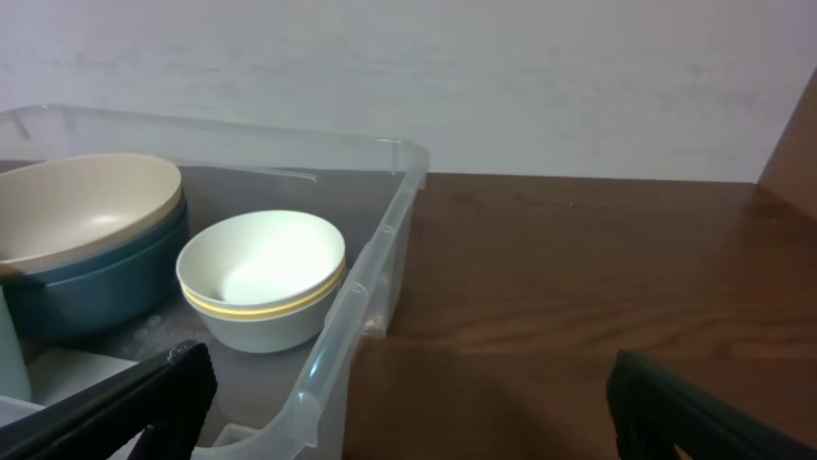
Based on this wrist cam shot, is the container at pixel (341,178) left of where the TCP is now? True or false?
True
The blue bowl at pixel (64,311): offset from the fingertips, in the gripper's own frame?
Shift 23.0 centimetres left, 9.4 centimetres down and 15.4 centimetres forward.
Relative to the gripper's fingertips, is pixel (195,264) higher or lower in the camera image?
Pixel (195,264) is higher in the camera image.
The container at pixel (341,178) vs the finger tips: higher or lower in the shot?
The container at pixel (341,178) is higher in the shot.
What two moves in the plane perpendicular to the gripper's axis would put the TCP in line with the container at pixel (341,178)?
The in-plane displacement from the gripper axis to the container at pixel (341,178) amounts to 5.6 centimetres left and 3.6 centimetres down.
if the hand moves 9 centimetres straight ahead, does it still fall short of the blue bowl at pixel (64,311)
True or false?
True
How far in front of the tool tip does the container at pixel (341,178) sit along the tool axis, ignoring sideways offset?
That'd be 26.6 centimetres.
